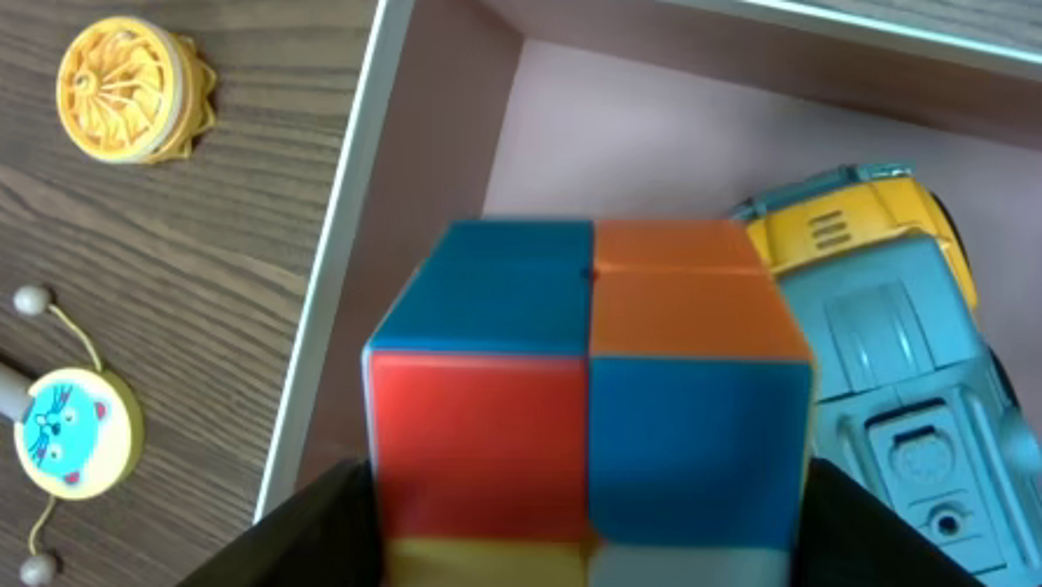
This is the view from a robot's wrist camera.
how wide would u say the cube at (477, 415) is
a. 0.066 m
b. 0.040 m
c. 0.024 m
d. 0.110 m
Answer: c
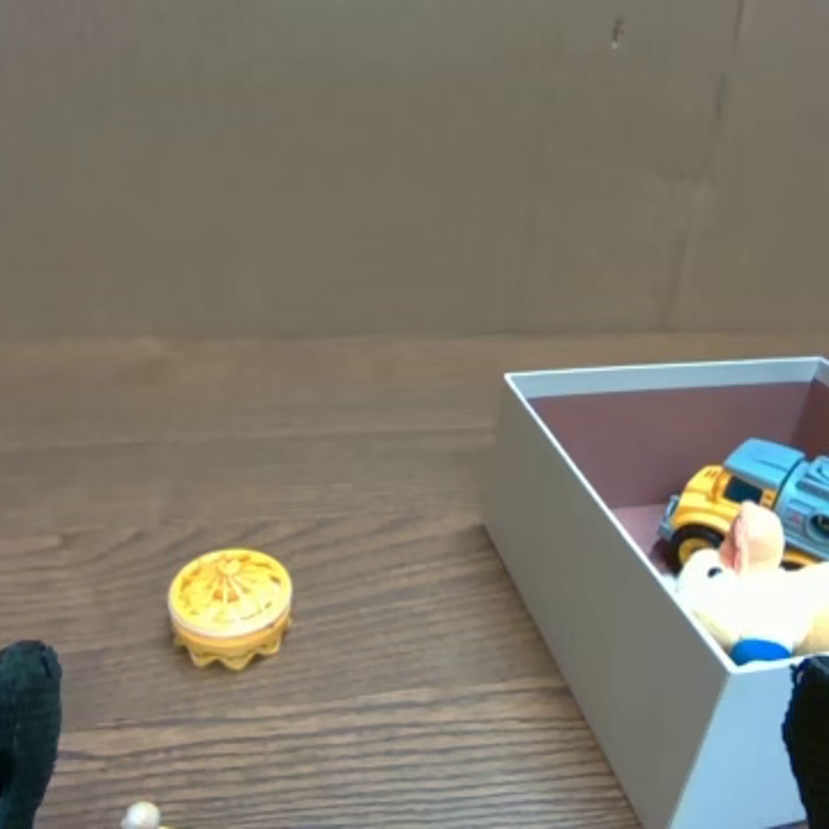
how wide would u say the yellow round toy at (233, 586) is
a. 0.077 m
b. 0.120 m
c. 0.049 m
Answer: c
